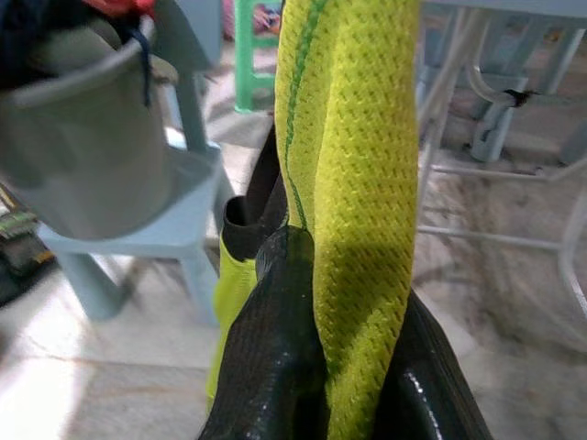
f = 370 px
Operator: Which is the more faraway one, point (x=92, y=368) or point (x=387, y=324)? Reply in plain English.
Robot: Point (x=92, y=368) is the more distant one.
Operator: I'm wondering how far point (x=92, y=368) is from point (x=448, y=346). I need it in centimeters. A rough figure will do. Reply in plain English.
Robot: That's roughly 92 centimetres.
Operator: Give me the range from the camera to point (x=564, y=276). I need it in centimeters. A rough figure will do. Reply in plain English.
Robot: Around 84 centimetres.
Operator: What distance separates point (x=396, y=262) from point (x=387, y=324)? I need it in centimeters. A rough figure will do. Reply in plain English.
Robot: About 1 centimetre.
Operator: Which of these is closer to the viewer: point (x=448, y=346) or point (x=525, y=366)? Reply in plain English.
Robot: That would be point (x=448, y=346).
